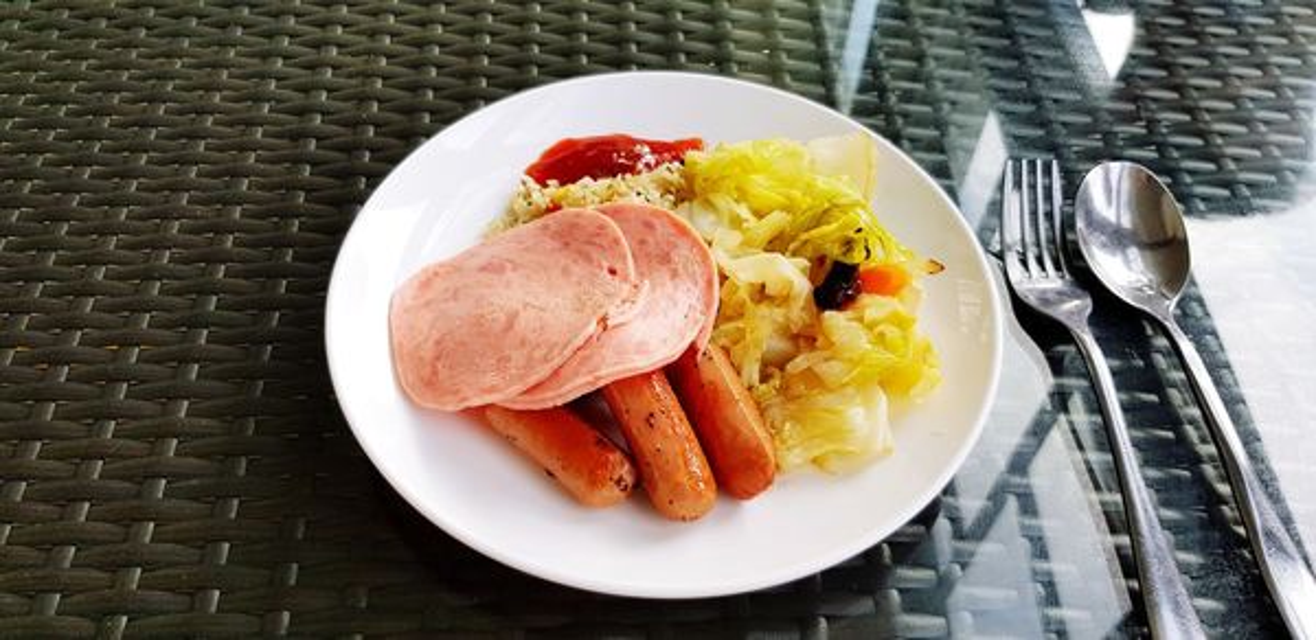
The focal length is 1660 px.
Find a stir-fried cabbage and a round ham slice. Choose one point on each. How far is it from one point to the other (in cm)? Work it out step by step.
Stir-fried cabbage: at (777, 281), depth ≈ 63.2 cm
Round ham slice: at (509, 310), depth ≈ 60.2 cm
Difference across the image ≈ 10.0 cm
Depth difference = 63.2 - 60.2 = 3.0 cm
Distance = √(difference across the image² + depth difference²) = √(10.0² + 3.0²) = 10.4 cm
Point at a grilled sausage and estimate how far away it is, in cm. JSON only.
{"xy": [724, 421], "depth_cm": 58.5}
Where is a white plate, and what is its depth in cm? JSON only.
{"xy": [634, 533], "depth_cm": 56.8}
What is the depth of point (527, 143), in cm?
69.3
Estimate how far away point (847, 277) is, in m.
0.633
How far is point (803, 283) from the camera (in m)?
0.636
